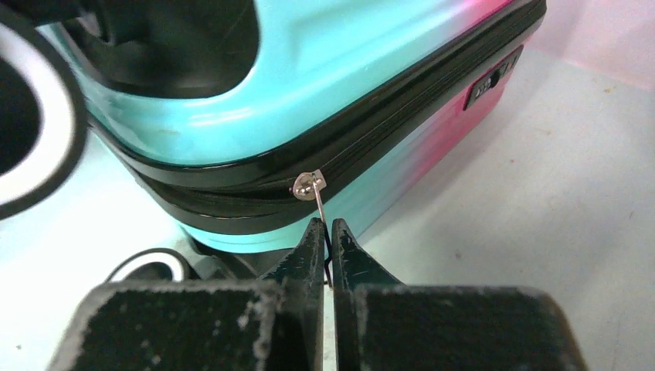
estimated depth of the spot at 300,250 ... 0.10 meters
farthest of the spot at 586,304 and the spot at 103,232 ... The spot at 103,232
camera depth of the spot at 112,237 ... 0.28 meters
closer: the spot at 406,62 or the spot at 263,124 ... The spot at 263,124
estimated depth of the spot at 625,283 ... 0.25 meters
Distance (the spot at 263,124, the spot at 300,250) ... 0.05 meters
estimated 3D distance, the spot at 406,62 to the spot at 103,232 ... 0.28 meters
